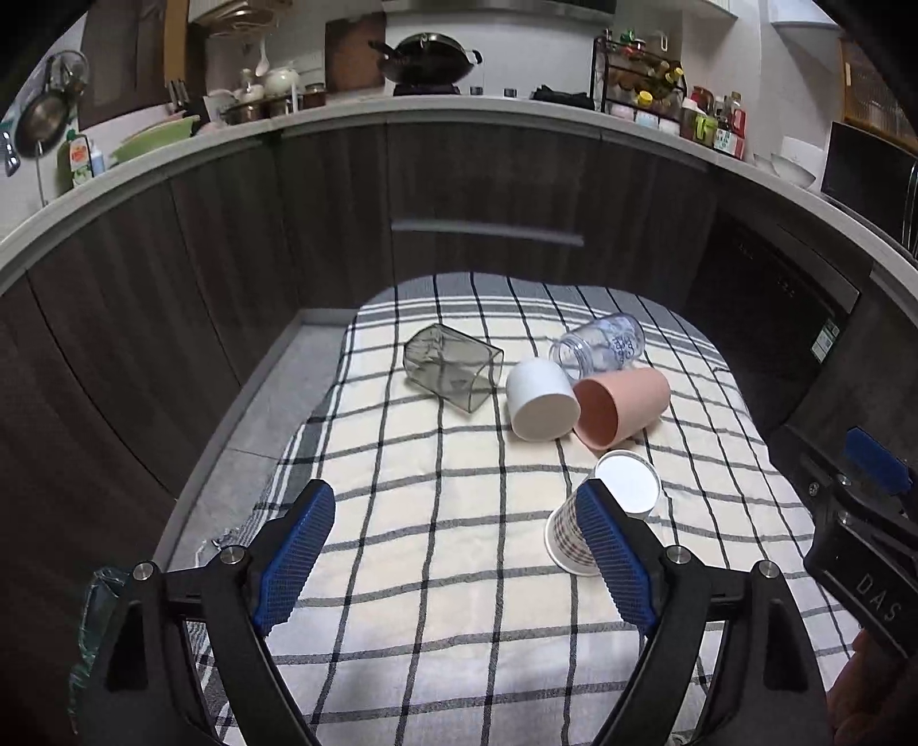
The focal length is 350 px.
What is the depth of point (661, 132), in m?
0.653
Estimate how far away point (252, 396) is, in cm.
100.1
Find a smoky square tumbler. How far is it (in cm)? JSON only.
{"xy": [452, 367], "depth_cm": 35.0}
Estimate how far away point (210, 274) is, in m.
0.710
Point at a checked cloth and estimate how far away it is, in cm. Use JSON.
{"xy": [435, 516], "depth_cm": 28.9}
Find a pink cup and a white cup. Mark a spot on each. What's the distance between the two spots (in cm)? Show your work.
Pink cup: pixel (622, 404), depth ≈ 30.2 cm
White cup: pixel (543, 398), depth ≈ 31.2 cm
Gap across the image ≈ 7.6 cm
Depth gap = 31.2 − 30.2 = 1.0 cm
Straight-line distance = √(gap across the image² + depth gap²) = √(7.6² + 1.0²) = 7.7 cm
